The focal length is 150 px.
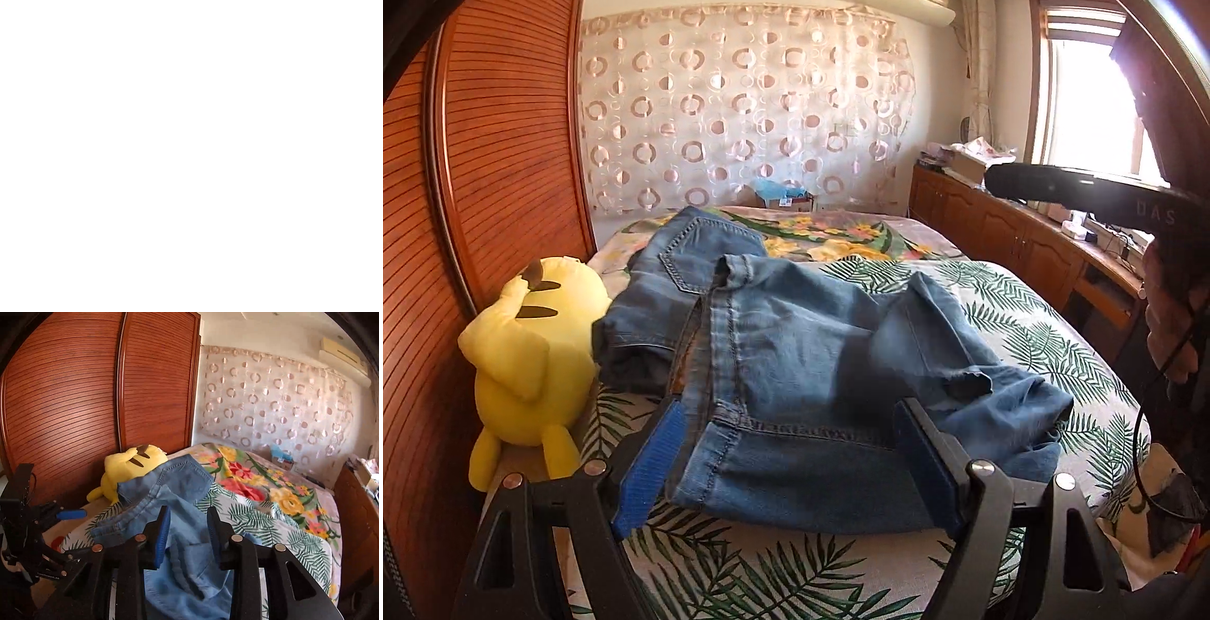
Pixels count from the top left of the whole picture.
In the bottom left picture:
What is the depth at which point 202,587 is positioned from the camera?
208 millimetres

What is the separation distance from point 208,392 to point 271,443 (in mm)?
1171

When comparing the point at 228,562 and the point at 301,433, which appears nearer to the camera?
the point at 228,562

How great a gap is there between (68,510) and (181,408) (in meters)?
1.158

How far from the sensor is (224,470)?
3.559ft

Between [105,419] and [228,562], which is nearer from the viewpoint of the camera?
[228,562]

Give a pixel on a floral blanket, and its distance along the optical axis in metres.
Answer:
[260, 483], 1.025 metres

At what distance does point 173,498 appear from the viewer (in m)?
0.337

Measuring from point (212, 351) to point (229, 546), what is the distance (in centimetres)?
242.5

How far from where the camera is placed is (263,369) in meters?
1.372

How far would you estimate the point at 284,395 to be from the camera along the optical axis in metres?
1.375

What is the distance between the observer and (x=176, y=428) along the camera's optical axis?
3.981ft

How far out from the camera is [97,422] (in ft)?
2.190

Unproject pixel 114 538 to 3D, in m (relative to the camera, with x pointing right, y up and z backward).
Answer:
(-0.149, -0.131, -0.253)

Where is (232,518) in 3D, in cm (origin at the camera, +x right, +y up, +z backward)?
(12.4, -12.6, -39.0)

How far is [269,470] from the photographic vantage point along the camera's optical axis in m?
1.185

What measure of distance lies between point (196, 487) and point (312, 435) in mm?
1873

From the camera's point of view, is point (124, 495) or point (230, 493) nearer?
point (124, 495)
